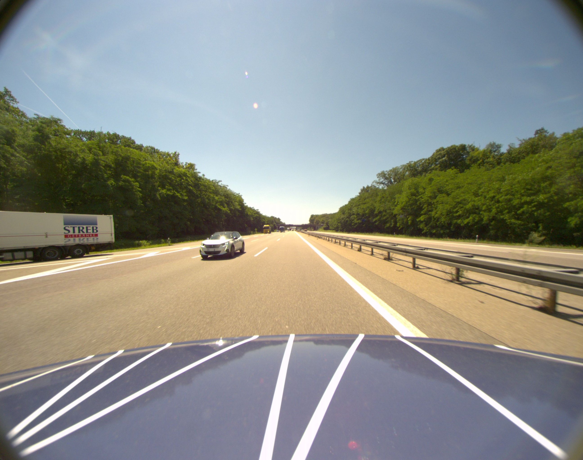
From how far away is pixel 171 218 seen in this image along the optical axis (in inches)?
1476

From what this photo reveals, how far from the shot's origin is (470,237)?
3680cm

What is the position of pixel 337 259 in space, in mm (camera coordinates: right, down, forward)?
(2352, 1402, 10659)

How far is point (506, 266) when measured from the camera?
28.5 ft

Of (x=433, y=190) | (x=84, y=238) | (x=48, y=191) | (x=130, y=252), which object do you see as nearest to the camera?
(x=84, y=238)

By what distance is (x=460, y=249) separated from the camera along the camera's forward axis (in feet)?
55.1

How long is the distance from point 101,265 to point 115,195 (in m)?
24.0

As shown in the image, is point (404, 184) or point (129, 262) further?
point (404, 184)

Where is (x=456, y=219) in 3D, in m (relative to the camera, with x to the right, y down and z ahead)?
(29.27, -2.33, 36.66)

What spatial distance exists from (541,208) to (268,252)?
34.2 metres

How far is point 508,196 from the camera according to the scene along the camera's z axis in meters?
27.9

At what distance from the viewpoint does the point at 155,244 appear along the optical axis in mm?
29874

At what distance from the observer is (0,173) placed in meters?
28.3

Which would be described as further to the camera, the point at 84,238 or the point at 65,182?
the point at 65,182

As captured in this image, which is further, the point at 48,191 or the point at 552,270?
the point at 48,191

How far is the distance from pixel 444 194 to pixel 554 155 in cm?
1441

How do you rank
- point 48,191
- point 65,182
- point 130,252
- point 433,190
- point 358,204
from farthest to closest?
1. point 358,204
2. point 433,190
3. point 65,182
4. point 48,191
5. point 130,252

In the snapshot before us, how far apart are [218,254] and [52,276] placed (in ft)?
21.7

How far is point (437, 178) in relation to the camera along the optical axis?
43983mm

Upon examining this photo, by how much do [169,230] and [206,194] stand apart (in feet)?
44.3

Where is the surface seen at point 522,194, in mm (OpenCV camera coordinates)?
(32544, -5396, 28949)

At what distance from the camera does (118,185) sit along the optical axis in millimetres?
26732

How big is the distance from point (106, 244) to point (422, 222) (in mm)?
51807
